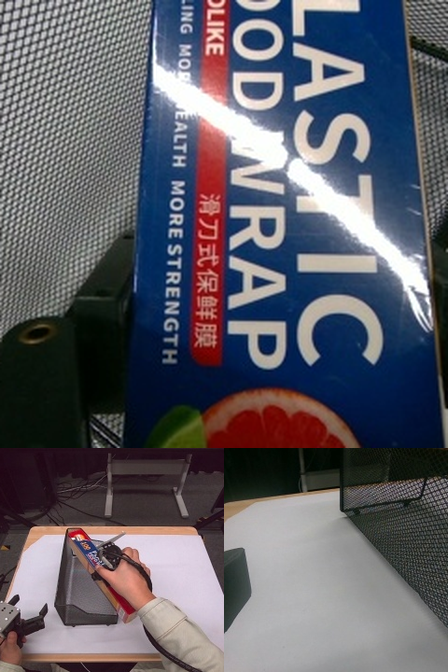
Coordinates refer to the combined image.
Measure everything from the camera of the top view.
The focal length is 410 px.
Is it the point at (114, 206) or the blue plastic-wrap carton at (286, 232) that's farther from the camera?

point at (114, 206)

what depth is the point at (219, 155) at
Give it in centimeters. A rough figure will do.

6

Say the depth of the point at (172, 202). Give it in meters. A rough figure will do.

0.06

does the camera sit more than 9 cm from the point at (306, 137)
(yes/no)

no

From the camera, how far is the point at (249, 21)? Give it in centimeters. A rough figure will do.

7

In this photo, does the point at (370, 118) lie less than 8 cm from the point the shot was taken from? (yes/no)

yes

